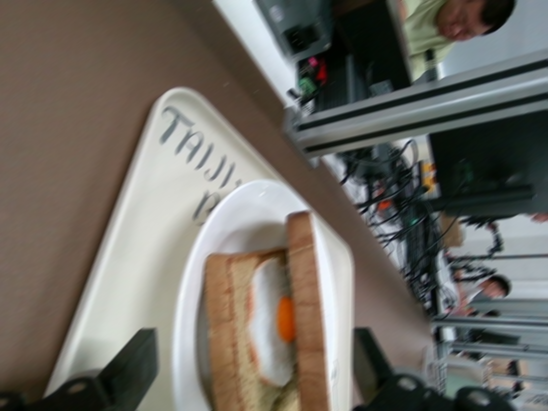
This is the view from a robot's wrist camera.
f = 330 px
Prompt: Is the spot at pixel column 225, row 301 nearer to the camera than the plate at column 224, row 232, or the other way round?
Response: spot at pixel column 225, row 301

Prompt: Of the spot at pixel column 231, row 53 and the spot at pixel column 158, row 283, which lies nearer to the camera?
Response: spot at pixel column 158, row 283

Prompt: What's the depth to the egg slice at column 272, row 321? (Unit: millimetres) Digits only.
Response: 235

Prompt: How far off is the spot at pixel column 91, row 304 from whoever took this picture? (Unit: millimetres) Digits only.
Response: 164

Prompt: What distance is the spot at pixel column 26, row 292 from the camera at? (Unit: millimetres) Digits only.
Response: 148

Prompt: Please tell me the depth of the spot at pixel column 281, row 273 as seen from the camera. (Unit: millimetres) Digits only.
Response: 261

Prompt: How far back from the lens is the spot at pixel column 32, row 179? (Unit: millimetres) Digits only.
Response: 156

